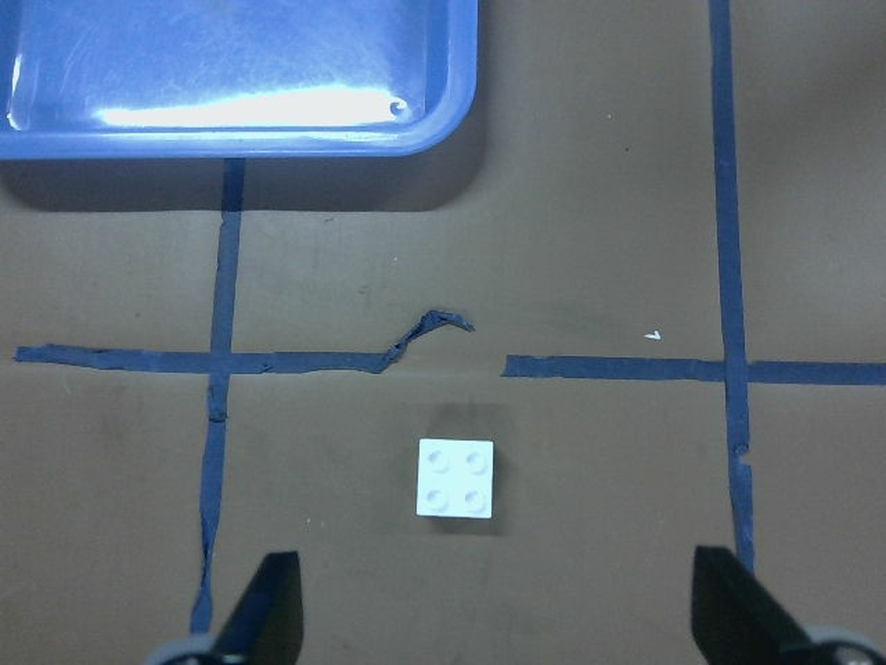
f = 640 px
### Which lateral side of the blue tray @ x=103, y=76, as seen in the photo, are the fingertips on?
A: right B: left
A

### If the robot picked up the blue tray @ x=103, y=76 and carried it over to the block @ x=453, y=464, would it move up or down in the image?
A: up B: down
B

### The block @ x=453, y=464 stays put; if you carried the blue tray @ x=103, y=76 there, would you move it right or left across the image?
A: left B: right
B

